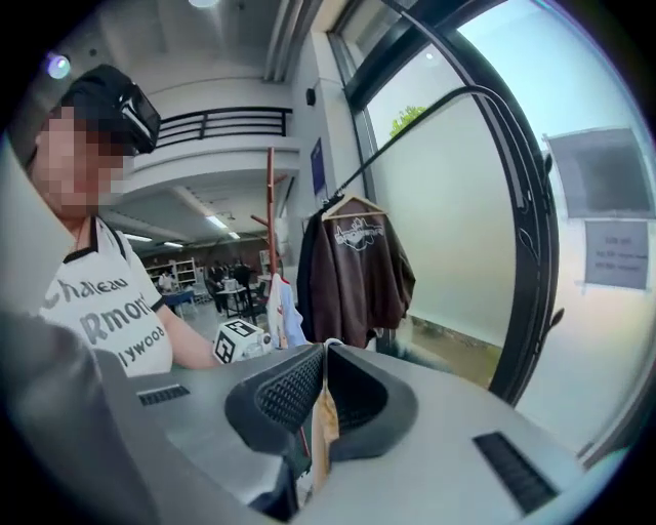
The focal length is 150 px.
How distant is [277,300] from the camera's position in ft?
2.04

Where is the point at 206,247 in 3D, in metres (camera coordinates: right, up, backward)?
(-3.495, 0.524, -3.795)

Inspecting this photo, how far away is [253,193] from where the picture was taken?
304.1 centimetres

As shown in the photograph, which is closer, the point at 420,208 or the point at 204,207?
the point at 420,208

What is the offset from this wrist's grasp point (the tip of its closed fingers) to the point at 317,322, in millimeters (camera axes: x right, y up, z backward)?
(-43, -220, -614)

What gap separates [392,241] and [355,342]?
0.59 meters

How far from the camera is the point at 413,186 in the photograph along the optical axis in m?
0.84

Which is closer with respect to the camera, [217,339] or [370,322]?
[217,339]

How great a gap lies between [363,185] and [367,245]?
2.012 feet

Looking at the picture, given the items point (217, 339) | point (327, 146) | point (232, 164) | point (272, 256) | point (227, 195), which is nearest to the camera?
point (217, 339)

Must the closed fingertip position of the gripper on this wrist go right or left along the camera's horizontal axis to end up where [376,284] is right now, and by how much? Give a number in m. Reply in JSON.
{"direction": "right", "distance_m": 0.285}

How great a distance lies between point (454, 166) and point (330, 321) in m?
1.00

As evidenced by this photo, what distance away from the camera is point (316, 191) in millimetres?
1400

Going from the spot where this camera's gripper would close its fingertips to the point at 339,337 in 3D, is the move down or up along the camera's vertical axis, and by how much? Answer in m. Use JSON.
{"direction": "down", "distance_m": 0.279}

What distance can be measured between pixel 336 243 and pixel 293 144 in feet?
6.53

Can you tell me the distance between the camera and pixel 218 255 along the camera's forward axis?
3.93 meters

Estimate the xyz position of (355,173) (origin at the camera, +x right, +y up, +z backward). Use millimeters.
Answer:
(142, 478, -730)

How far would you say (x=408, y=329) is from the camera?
3.543 feet

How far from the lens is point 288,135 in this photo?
2.05m

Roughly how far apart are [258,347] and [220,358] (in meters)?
0.08

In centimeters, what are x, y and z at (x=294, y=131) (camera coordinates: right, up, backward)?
(-50.8, 206.5, -192.1)

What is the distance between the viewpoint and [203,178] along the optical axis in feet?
5.32

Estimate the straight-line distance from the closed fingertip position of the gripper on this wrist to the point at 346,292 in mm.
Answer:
608

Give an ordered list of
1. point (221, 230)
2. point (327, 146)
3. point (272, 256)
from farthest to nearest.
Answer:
point (221, 230), point (327, 146), point (272, 256)

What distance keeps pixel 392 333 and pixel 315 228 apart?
1114 mm

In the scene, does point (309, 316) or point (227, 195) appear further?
point (227, 195)

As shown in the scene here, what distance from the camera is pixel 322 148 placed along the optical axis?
113.9 centimetres
